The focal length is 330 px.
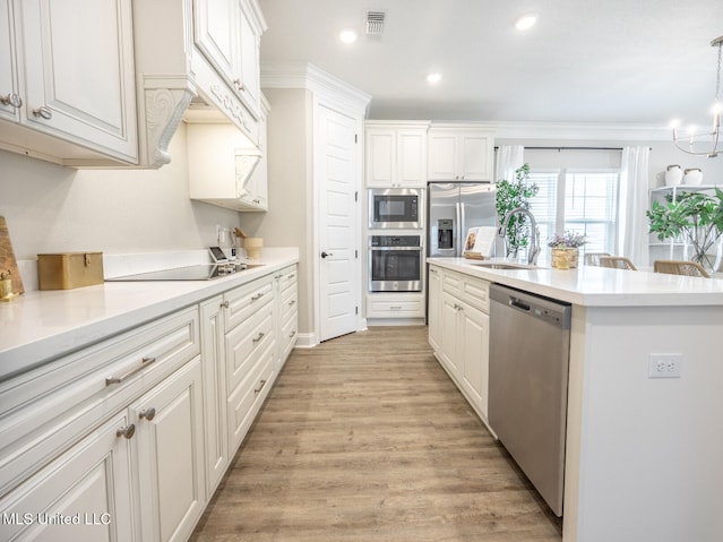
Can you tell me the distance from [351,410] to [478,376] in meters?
0.83

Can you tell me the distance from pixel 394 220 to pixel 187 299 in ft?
11.5

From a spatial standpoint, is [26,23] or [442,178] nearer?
[26,23]

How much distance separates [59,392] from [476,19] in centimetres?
334

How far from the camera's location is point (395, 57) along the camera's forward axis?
10.4ft

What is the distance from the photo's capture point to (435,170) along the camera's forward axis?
4477 mm

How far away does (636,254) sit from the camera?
16.9 feet

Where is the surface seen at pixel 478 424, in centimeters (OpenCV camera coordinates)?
(69, 92, 196)

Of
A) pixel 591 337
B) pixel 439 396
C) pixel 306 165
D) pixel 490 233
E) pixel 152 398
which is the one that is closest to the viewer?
pixel 152 398

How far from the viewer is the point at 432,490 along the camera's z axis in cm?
145

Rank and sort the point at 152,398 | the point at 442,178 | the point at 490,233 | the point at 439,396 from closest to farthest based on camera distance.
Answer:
the point at 152,398, the point at 439,396, the point at 490,233, the point at 442,178

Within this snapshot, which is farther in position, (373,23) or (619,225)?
(619,225)

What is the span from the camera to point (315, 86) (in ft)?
11.2

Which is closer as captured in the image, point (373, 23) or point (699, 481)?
point (699, 481)

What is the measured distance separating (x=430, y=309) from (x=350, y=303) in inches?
43.4

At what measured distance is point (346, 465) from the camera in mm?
1599

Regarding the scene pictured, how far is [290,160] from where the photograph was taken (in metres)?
3.40

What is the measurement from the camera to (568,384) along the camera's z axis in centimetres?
112

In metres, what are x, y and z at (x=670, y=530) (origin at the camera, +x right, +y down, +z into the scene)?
(1.02, 0.86, 1.09)

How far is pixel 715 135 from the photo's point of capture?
2547mm

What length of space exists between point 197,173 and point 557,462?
2560 mm

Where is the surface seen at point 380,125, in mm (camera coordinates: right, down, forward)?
(251, -1898, 4287)

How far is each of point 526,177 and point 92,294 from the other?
17.9 ft
